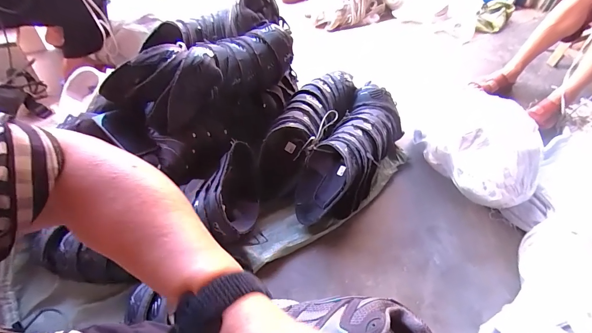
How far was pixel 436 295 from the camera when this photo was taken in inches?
30.30

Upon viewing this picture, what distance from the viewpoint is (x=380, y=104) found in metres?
1.001

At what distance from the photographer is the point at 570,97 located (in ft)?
3.908

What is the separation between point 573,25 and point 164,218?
1521mm

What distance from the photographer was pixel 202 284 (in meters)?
0.214

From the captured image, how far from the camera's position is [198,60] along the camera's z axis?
2.680 feet

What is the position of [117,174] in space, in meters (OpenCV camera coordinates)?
(-0.134, 0.006, 0.248)

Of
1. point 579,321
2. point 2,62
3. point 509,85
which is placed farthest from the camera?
point 509,85

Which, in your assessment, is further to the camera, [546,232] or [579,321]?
[546,232]

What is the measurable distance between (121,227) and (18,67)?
4.115ft

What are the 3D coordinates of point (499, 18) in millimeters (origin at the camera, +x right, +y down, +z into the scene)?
(1170, -853, 1804)

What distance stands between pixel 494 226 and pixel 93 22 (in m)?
1.519

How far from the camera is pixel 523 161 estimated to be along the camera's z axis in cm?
86.6

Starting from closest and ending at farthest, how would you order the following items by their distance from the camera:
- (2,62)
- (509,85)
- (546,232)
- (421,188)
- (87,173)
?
(87,173) → (546,232) → (421,188) → (2,62) → (509,85)

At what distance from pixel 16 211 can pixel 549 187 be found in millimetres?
1333

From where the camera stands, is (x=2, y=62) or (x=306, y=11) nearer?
(x=2, y=62)

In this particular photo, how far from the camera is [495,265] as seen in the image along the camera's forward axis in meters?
0.828

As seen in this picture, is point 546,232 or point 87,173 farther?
point 546,232

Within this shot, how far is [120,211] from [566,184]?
1.294 meters

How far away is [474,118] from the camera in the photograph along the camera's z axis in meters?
1.000

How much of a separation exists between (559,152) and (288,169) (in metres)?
1.009

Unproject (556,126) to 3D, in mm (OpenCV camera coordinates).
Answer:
(1039, -157, 1235)

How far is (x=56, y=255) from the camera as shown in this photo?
2.386 feet
